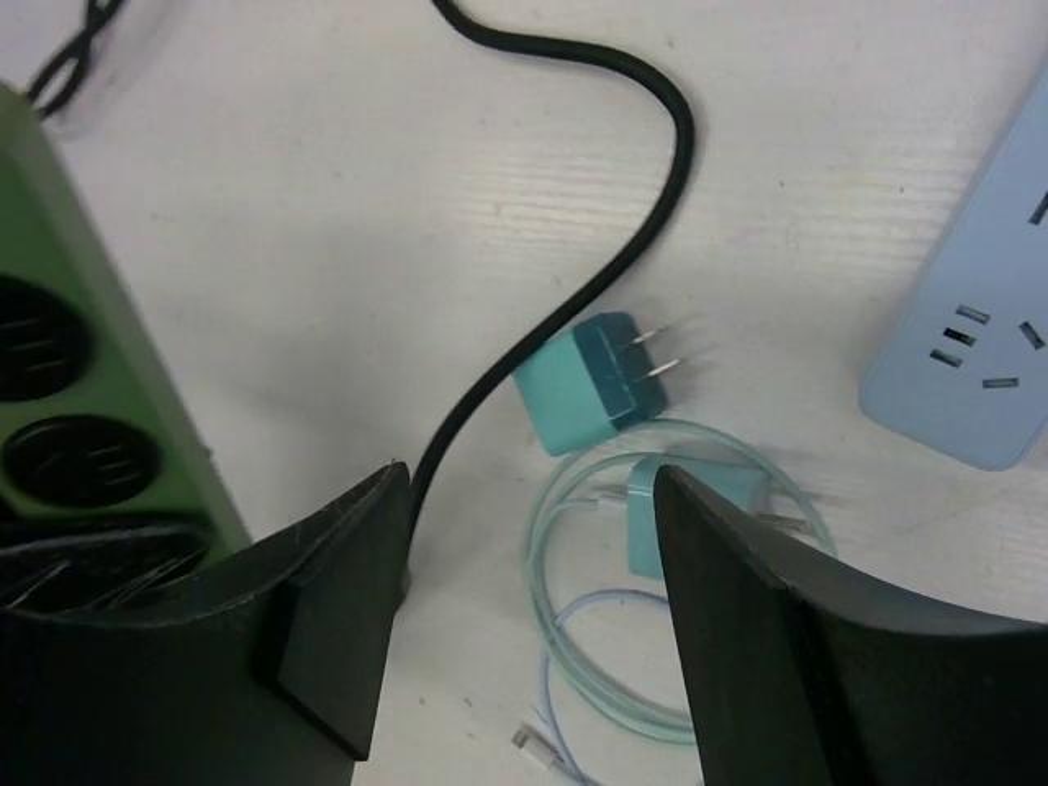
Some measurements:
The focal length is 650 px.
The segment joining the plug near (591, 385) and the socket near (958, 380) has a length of 10.9 centimeters.
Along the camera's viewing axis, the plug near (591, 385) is 22.6 centimeters out.
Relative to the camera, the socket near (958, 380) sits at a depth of 17.0 centimeters.
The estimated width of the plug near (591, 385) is 5.0 centimeters.
